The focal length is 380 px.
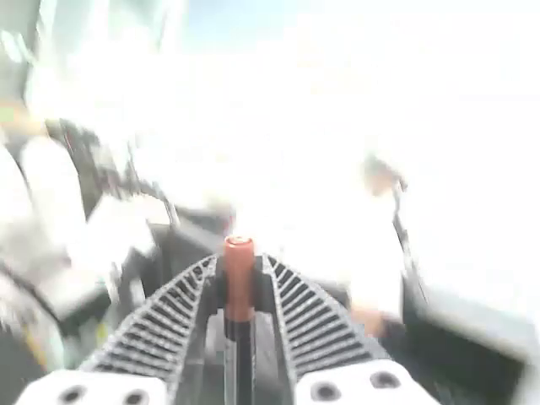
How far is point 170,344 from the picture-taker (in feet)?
0.29
